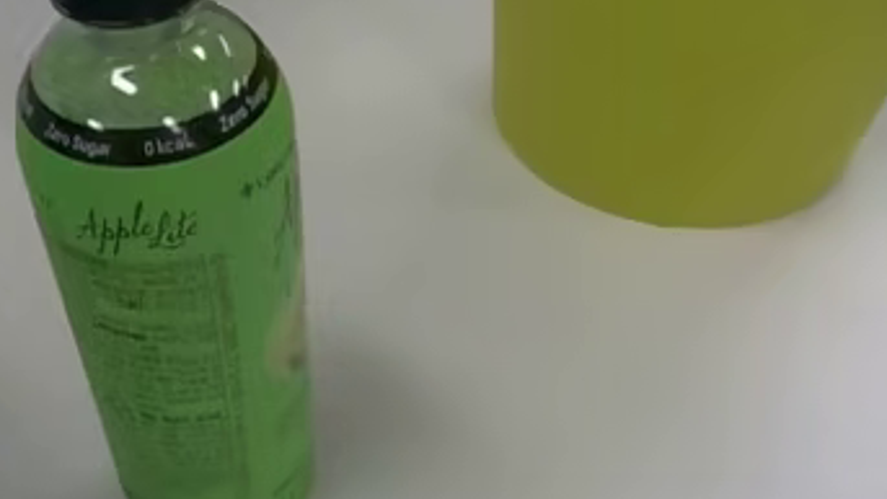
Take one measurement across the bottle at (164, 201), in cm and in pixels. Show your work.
Real size ~ 5.9 cm
Edges: (37, 213), (297, 190)
Size in the image = sqrt((297 - 37)**2 + (213 - 190)**2) = 261 px
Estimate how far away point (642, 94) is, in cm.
37.1
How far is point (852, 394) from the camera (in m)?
0.352
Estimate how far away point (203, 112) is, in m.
0.206
